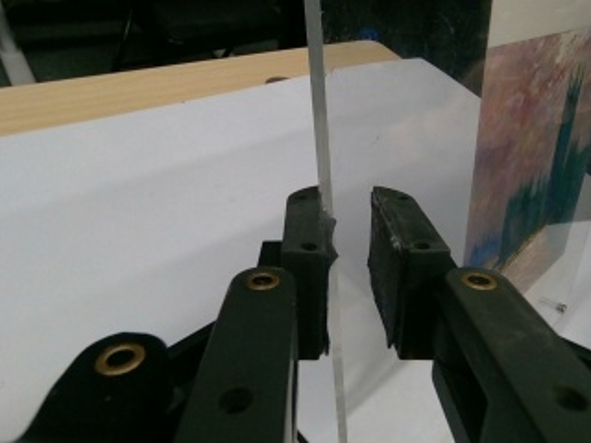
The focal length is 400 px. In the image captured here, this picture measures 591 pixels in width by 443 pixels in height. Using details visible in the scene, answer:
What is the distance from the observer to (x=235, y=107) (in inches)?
17.08

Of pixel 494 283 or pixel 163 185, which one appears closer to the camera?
pixel 494 283

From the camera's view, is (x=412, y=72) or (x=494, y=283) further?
(x=412, y=72)

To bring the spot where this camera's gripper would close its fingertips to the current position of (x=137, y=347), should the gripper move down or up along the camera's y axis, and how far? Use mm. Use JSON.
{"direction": "down", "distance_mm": 18}

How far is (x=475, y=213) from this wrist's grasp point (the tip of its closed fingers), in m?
0.073

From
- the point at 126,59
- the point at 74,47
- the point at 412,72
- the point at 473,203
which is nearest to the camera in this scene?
the point at 412,72

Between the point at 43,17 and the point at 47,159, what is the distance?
5.702 feet

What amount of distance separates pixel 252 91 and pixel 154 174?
0.171m

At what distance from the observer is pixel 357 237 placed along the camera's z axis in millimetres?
101

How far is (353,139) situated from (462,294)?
0.136ft

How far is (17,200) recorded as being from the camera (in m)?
0.306

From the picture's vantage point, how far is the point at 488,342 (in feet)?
0.190

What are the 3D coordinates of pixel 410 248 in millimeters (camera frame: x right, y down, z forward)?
(23, 5, 80)

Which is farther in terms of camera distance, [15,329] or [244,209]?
[244,209]

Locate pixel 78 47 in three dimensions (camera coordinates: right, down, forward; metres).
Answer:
(-0.827, -0.668, 1.581)

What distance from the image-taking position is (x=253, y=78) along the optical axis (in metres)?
0.520

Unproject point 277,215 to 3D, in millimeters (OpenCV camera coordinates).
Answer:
(-14, -6, 345)

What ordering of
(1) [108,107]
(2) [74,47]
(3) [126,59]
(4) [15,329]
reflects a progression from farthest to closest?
1. (2) [74,47]
2. (3) [126,59]
3. (1) [108,107]
4. (4) [15,329]

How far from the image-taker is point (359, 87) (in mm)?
86

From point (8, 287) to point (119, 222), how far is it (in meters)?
0.079

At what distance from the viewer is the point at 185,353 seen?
0.071 m

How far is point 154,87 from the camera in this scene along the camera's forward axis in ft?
1.524

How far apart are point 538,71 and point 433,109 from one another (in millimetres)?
85

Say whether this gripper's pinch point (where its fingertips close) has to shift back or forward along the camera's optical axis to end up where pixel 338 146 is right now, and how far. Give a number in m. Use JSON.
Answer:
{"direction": "back", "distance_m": 0.022}

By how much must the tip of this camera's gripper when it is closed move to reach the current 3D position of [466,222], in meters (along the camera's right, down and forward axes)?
(0.051, -0.002, 0.044)

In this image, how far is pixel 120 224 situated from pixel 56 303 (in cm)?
7.2

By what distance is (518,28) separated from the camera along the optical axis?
0.427 ft
